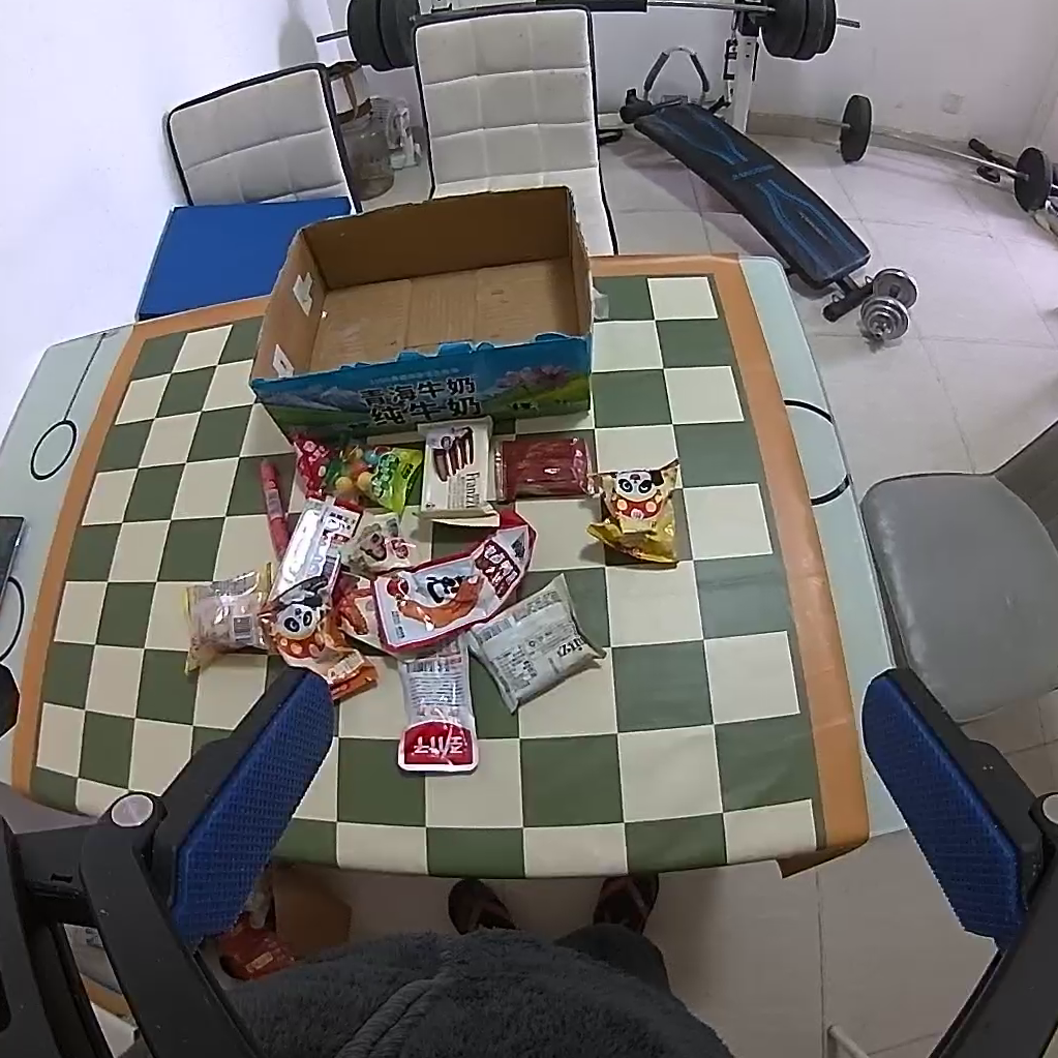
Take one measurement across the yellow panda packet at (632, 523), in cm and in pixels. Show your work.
True span ≈ 7.8 cm
Opposite edges: (632, 556), (634, 470)
Apparent span = √((634 − 632)² + (556 − 470)²) = 86 px
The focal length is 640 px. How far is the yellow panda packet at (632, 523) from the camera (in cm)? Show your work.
Distance from the camera = focal length × true span ÷ apparent span = 640 × 7.8 ÷ 86 = 58.0 cm
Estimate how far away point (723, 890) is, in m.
1.006
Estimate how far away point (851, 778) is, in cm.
47.0
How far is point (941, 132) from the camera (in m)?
2.248
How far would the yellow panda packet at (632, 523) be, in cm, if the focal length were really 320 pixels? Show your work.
Distance from the camera = focal length × true span ÷ apparent span = 320 × 7.8 ÷ 86 = 29.0 cm
